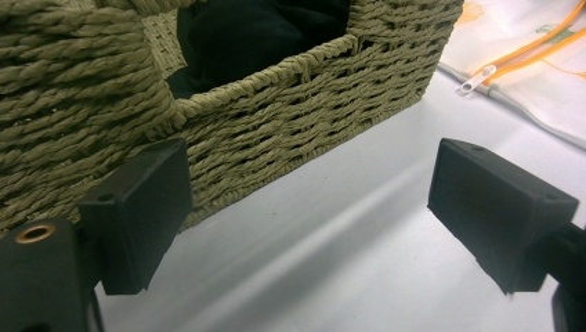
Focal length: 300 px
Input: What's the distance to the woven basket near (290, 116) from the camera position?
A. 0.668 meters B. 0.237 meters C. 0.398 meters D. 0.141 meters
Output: D.
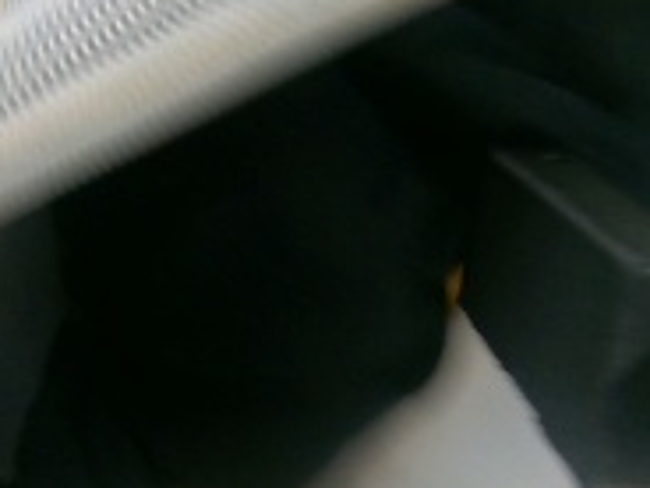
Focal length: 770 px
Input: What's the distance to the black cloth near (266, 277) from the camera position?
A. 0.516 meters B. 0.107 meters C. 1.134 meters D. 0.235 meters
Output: B.
